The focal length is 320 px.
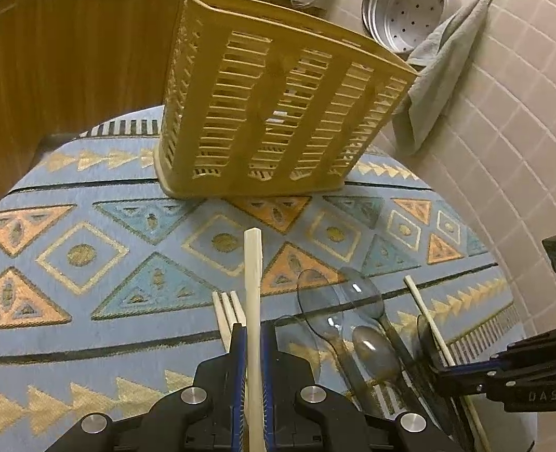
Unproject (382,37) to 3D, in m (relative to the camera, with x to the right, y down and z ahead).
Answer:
(0.277, -0.496, 0.699)

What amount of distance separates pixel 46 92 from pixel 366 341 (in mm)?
1348

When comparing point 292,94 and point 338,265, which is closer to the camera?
point 292,94

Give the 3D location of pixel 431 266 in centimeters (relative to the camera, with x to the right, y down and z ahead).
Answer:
(16.5, 4.0, 31.4)

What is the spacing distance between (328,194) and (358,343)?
0.507 ft

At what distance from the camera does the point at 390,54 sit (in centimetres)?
25.6

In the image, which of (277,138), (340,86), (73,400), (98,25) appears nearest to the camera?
(73,400)

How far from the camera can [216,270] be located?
0.701 ft

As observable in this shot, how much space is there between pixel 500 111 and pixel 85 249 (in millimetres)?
663

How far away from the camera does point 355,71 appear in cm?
20.3

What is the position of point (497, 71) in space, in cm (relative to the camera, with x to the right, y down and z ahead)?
(42.8, -30.8, 46.0)

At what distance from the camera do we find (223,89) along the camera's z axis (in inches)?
7.14

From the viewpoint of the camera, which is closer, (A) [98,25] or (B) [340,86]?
(B) [340,86]

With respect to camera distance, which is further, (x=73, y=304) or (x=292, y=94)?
(x=292, y=94)

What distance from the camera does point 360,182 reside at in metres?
0.36

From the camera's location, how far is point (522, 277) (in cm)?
43.7

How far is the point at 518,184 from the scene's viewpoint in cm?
45.0

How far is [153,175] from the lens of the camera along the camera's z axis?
247 millimetres

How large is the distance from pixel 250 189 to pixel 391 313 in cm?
15.8

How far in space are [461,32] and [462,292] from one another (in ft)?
1.66

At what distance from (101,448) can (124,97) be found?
1.32 meters

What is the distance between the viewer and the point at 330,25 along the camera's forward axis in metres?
0.24

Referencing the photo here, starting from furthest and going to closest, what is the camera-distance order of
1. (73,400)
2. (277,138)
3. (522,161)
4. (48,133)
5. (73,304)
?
(48,133) > (522,161) > (277,138) > (73,304) > (73,400)
